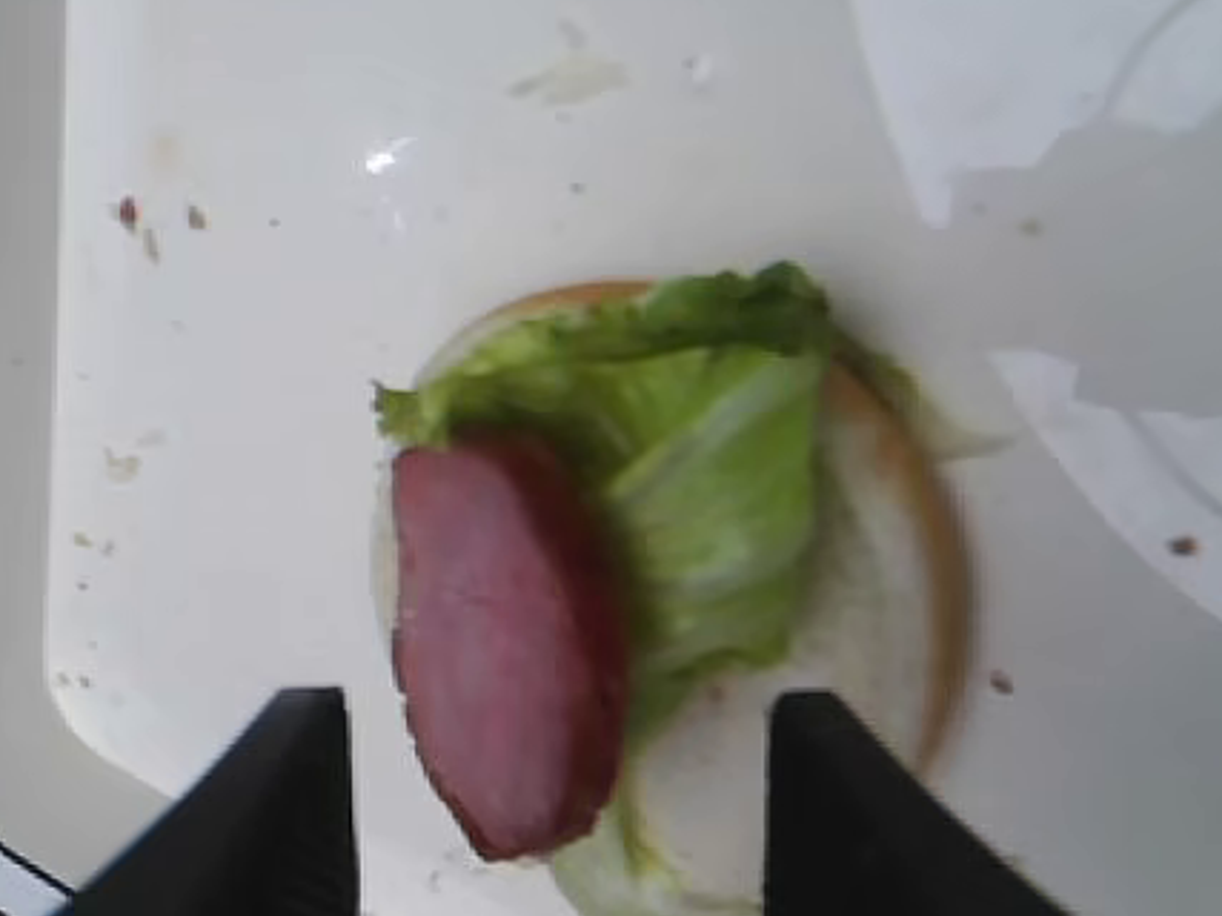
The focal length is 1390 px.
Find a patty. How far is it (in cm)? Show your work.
Pixel: (505, 639)
Endpoints: (510, 436), (510, 860)
Span in pixels = 860 - 436 = 424 px
True span ~ 5.7 cm
Depth = focal length * true span / span in pixels = 1390 * 5.7 / 424 = 18.7 cm
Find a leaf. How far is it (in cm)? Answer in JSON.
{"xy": [714, 445], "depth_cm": 16.5}
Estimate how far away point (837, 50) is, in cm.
17.6
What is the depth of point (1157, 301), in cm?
16.7
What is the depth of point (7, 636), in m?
0.288
